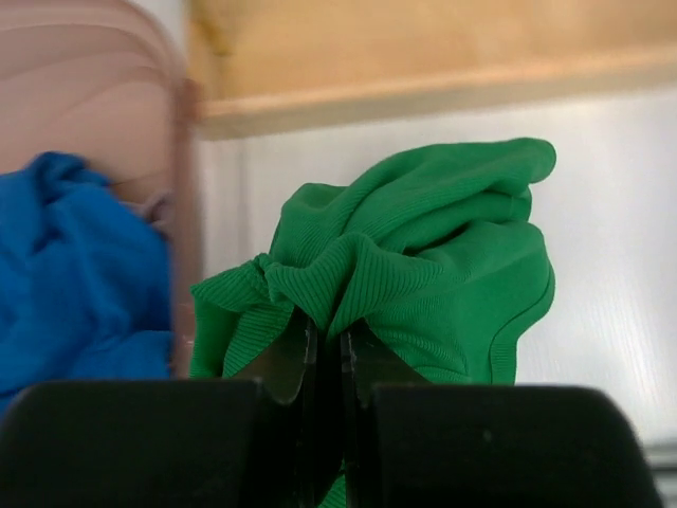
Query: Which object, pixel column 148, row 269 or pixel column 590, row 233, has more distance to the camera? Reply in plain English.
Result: That would be pixel column 590, row 233.
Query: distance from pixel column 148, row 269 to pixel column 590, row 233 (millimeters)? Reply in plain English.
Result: roughly 408 mm
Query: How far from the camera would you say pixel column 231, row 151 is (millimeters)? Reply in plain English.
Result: Maybe 441 mm.
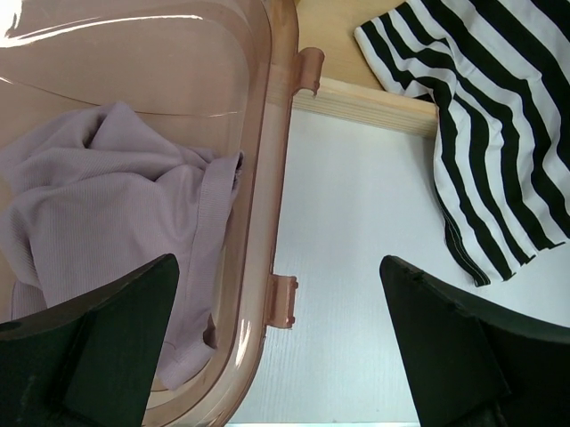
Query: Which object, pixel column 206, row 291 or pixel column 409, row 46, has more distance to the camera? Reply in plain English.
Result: That would be pixel column 409, row 46.
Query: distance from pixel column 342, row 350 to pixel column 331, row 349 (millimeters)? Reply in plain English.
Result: roughly 12 mm
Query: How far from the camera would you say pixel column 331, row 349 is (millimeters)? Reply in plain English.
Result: Maybe 365 mm.
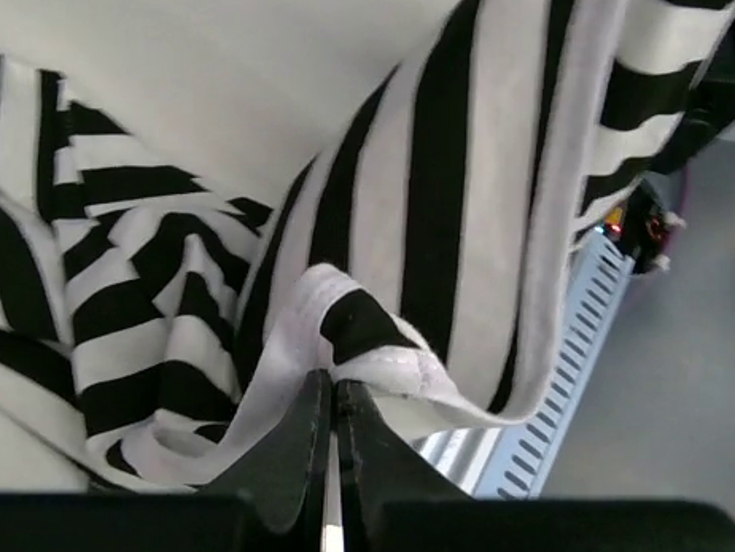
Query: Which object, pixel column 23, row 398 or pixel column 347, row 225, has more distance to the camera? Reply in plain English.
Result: That would be pixel column 23, row 398.
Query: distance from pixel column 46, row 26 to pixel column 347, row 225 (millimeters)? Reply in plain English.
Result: roughly 246 mm
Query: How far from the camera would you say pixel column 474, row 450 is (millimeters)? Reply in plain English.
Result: Maybe 358 mm.
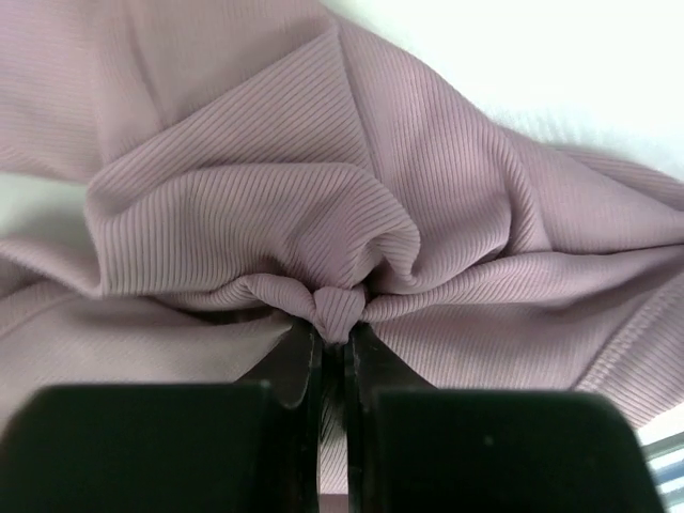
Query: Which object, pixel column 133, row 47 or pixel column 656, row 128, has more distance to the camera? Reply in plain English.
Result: That would be pixel column 656, row 128.
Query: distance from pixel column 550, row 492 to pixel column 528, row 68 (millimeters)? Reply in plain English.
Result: roughly 137 mm
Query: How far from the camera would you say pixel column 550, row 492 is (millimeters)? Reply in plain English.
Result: Maybe 30 mm.
